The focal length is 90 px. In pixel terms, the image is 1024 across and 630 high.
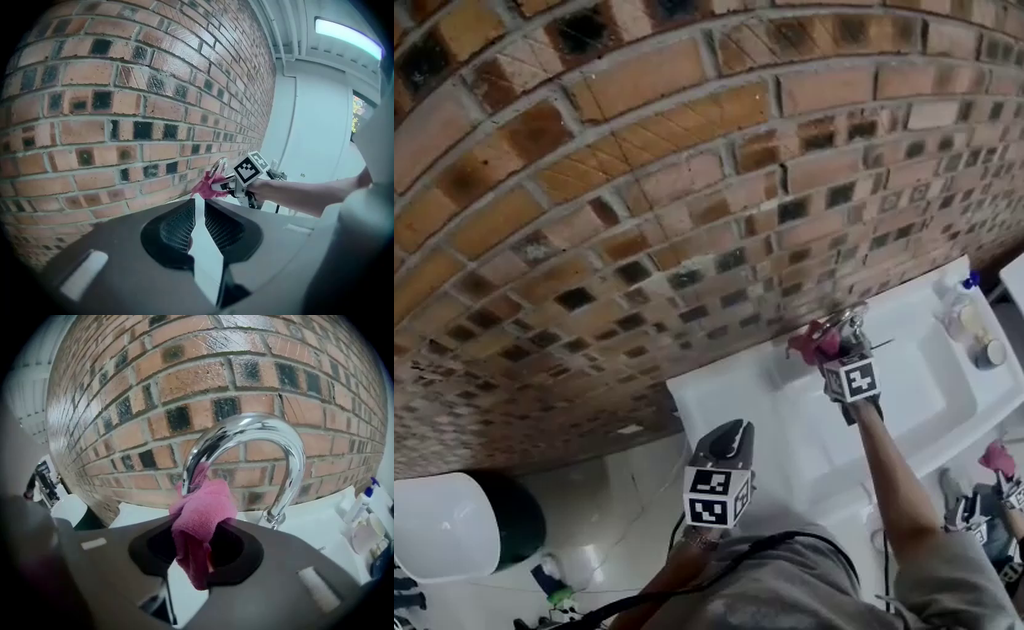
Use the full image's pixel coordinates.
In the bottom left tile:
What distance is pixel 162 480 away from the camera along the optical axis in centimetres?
21.8

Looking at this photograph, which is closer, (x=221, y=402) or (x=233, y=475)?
(x=221, y=402)

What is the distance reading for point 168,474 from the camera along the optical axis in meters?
0.20

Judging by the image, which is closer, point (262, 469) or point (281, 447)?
point (281, 447)

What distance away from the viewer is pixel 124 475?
0.788 ft

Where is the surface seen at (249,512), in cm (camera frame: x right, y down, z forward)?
(13.5, 11.0, 21.3)

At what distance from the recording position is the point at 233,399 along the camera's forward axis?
113 mm

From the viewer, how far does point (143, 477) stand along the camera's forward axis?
0.738ft

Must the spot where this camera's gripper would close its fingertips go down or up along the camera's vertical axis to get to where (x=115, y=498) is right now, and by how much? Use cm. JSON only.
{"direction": "down", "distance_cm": 7.5}

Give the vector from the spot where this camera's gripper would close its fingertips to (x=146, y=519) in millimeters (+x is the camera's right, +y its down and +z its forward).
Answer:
(-164, 111, 160)

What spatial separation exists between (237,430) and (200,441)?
0.03 metres

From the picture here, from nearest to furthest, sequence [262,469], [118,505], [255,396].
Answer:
[255,396], [262,469], [118,505]

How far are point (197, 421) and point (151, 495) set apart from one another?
23.5 cm

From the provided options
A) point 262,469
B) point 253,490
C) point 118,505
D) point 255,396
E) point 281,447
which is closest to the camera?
point 281,447

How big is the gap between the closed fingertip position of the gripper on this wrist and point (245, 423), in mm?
108

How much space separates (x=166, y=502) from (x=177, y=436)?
0.19 meters

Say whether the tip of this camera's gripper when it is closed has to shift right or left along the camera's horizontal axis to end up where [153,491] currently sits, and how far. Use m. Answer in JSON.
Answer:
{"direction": "left", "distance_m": 0.116}

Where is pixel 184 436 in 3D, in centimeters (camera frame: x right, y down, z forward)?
(-2.3, -6.0, 15.6)

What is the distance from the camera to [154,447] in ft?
0.58

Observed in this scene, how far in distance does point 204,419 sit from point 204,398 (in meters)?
0.03

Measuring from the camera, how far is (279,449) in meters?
0.13

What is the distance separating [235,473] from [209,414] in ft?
0.38

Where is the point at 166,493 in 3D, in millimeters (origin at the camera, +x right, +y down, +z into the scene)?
(-84, 60, 237)

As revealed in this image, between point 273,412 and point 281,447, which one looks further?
point 273,412

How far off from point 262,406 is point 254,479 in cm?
13.3

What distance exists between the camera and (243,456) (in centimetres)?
15.3

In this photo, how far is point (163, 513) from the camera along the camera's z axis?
0.27 meters
